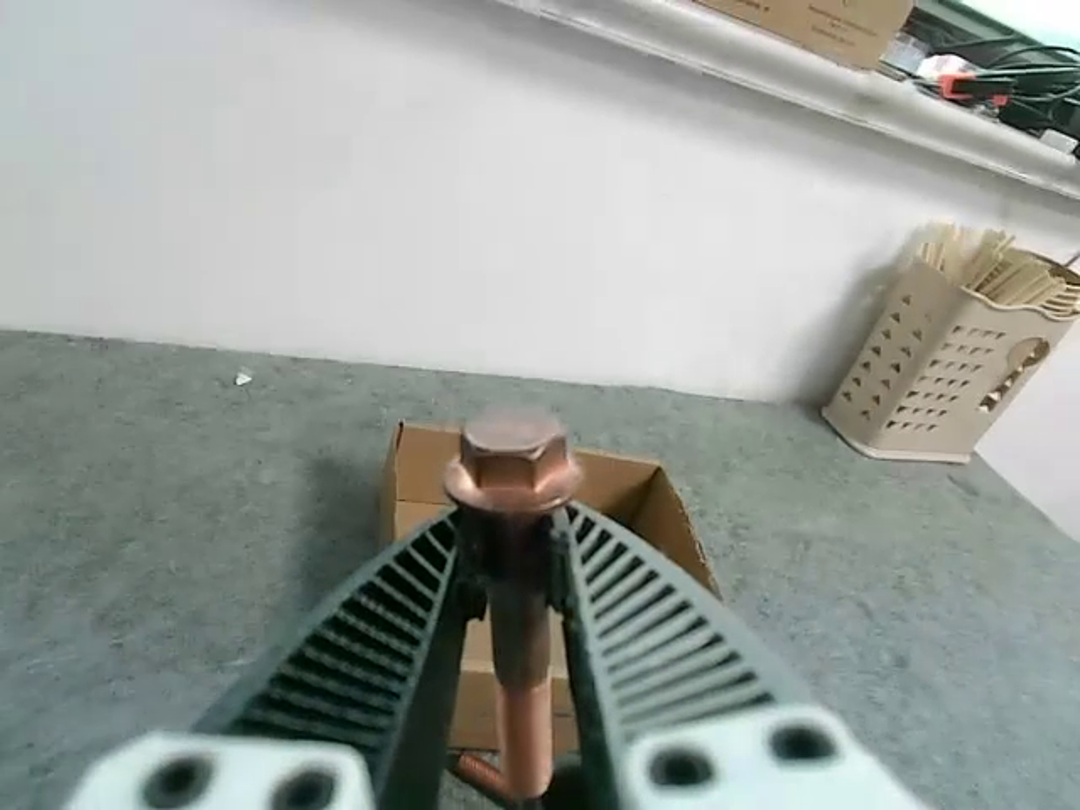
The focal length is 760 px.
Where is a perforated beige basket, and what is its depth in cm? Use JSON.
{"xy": [964, 358], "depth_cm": 59.8}
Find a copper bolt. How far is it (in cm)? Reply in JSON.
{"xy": [510, 583], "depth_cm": 11.4}
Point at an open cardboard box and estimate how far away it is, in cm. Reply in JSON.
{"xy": [628, 493], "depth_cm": 44.1}
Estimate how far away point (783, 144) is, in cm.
52.8
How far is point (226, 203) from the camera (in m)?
0.435
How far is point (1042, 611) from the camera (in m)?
0.532
